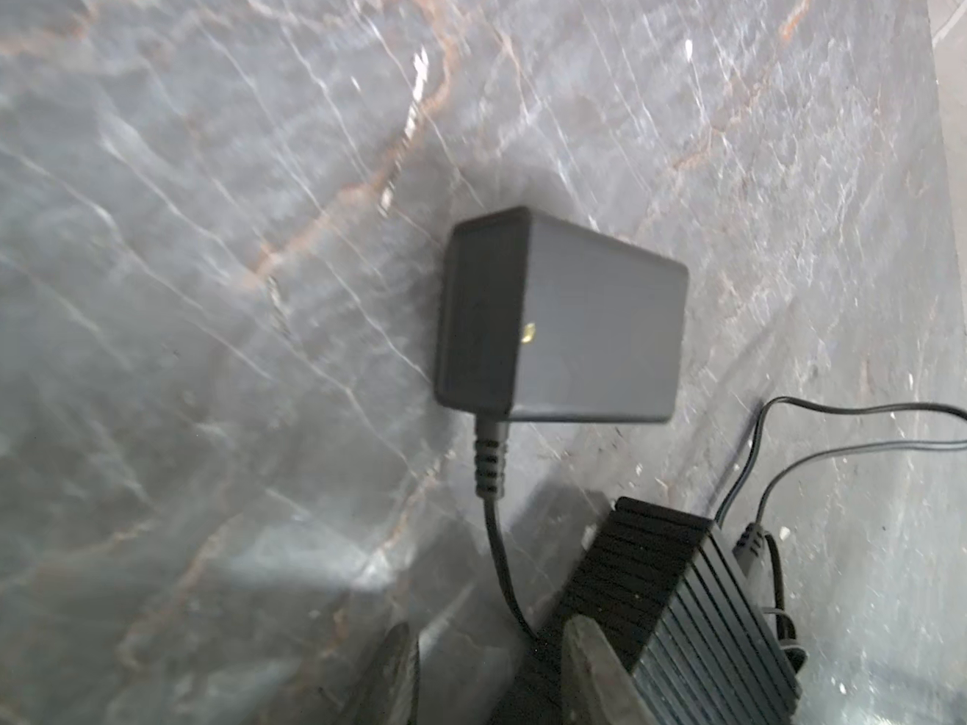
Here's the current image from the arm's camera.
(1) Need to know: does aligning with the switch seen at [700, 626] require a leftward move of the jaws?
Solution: No.
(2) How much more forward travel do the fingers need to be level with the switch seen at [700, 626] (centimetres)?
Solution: That'd be 1.2 centimetres.
